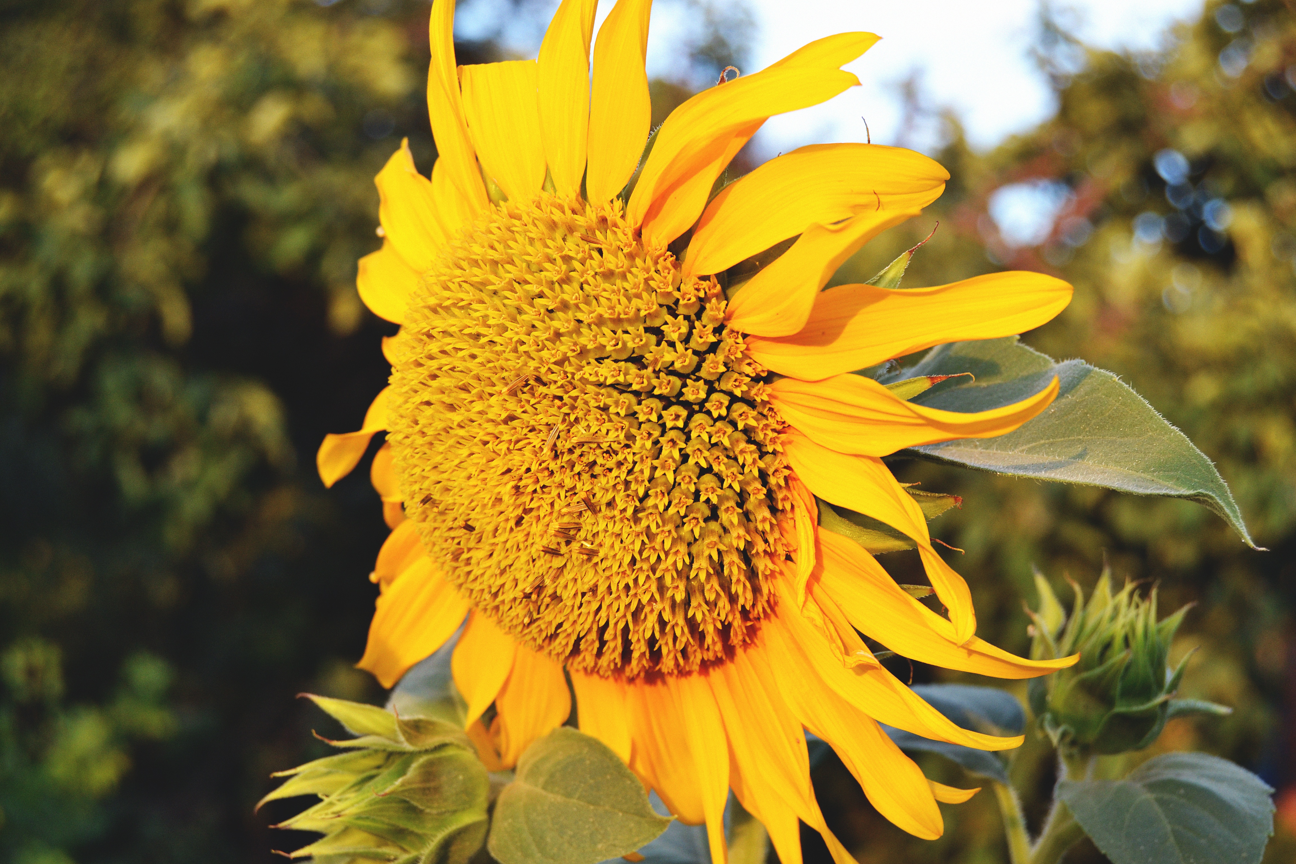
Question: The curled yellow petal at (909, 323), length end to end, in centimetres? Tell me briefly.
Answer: Probably 7.4 cm.

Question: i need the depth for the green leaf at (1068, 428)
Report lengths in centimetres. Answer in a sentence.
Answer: That's 29.1 cm.

